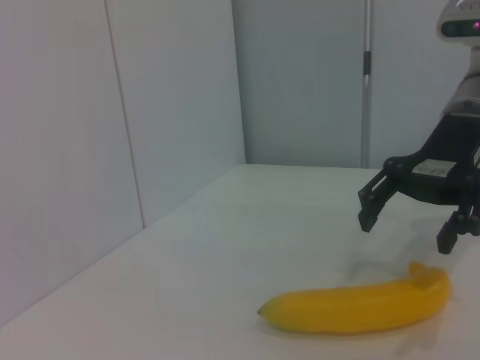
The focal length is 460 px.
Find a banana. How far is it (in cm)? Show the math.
Pixel: (359, 305)
Endpoints: (275, 326), (450, 284)
Size in pixels = sqrt((450 - 275)**2 + (326 - 284)**2) = 180 px
True size ~ 17.0 cm
Depth = focal length * true size / size in pixels = 460 * 17.0 / 180 = 43.4 cm
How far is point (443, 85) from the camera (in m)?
0.79
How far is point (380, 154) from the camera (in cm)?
87.4
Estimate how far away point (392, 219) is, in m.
0.62
